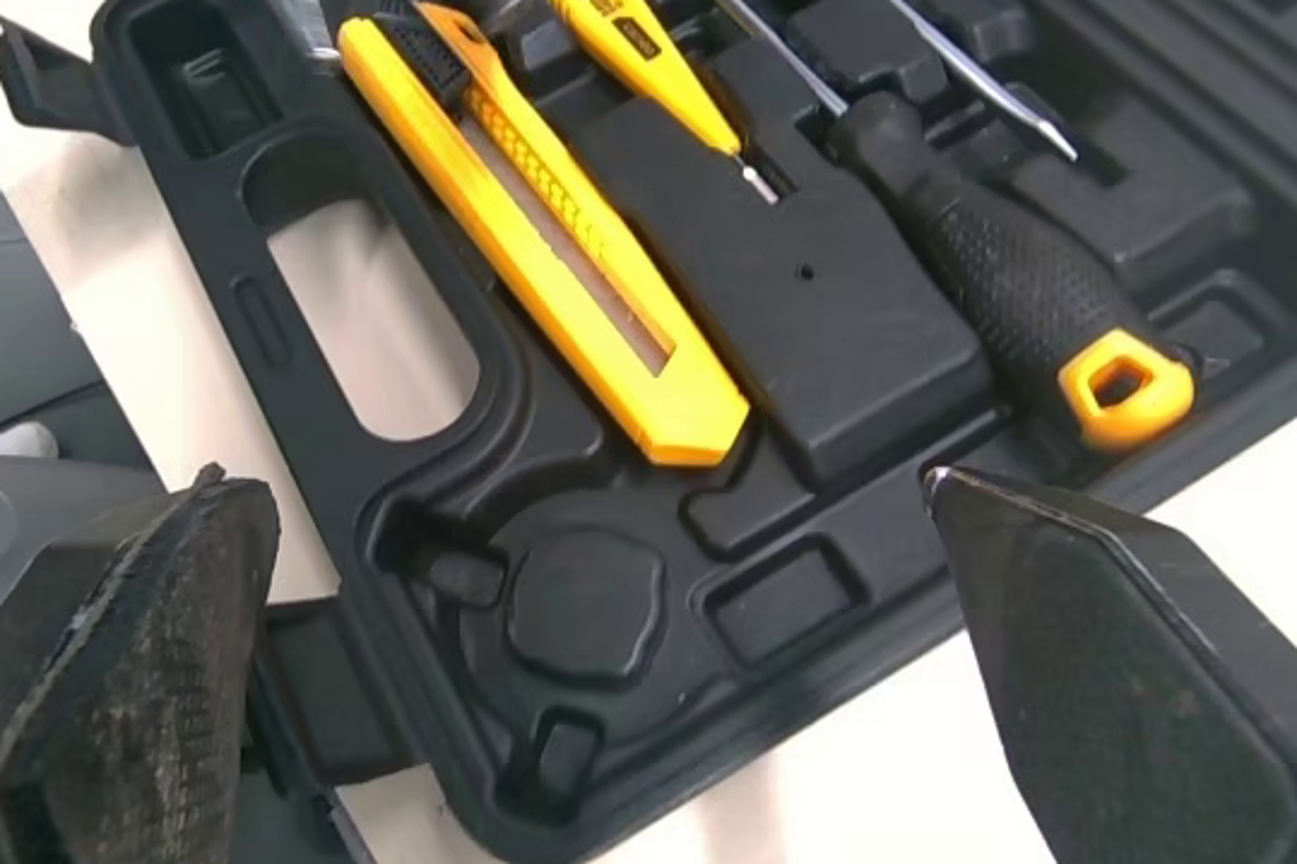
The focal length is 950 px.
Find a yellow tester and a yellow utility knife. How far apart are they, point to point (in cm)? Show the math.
Yellow tester: pixel (619, 13), depth ≈ 21.9 cm
Yellow utility knife: pixel (552, 237), depth ≈ 20.0 cm
Offset across the image ≈ 5.8 cm
Depth offset = 21.9 − 20.0 = 1.9 cm
Distance = √(offset across the image² + depth offset²) = √(5.8² + 1.9²) = 6.1 cm
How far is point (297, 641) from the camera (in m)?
0.155
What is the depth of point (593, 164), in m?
0.201
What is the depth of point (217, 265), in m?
0.196
